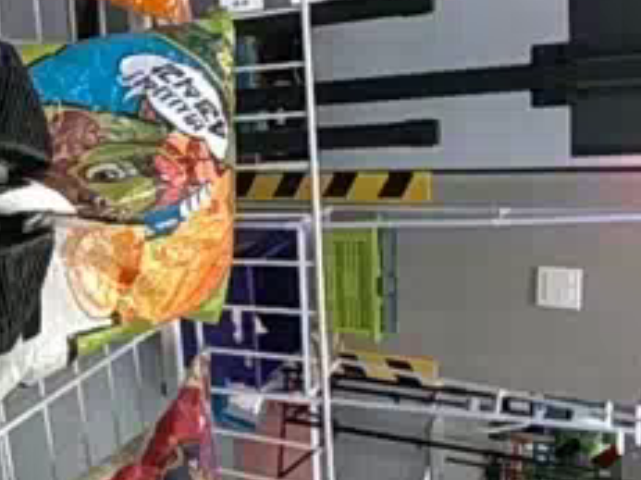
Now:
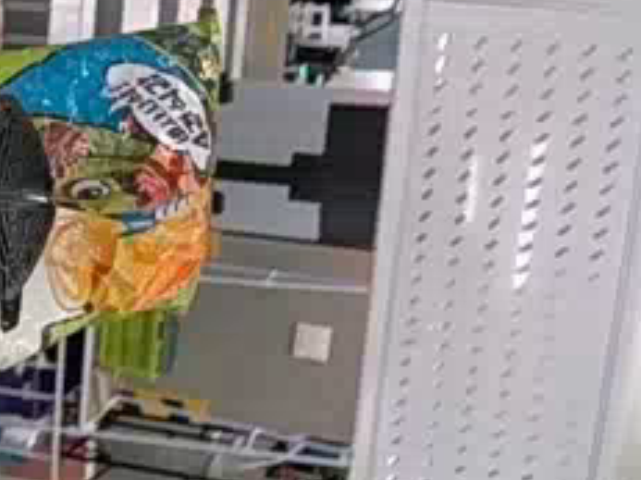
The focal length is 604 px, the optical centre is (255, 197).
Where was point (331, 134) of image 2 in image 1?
[574, 17]
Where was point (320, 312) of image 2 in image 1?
[566, 251]
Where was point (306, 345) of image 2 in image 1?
[552, 291]
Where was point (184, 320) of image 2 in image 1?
[402, 275]
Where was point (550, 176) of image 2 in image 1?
out of view
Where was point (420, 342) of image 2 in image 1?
out of view
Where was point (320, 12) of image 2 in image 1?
out of view
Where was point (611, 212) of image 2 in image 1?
out of view
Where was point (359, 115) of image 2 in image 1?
out of view
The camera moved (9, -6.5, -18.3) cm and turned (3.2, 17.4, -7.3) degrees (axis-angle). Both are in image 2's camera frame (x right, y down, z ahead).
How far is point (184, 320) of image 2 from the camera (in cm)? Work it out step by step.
In image 1: (402, 275)
Lens distortion: small
Without the rotation = (402, 275) rotated by (-3.2, -17.4, 7.3) degrees = (204, 314)
Disparity in x = 204 - 184 = 20 px
Pixels from centre = 204 - 255 = -51 px
Depth = (focal length * move right - pixels from centre * move ahead) / disparity = (604 * 9 - (-51) * (-18.3)) / 20 = (5436 - 933.3) / 20 = 4502.7 / 20 = 225.1 cm
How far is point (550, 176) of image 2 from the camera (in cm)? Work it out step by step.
In image 1: out of view, so can't triangulate
Depth: about 43.0 cm
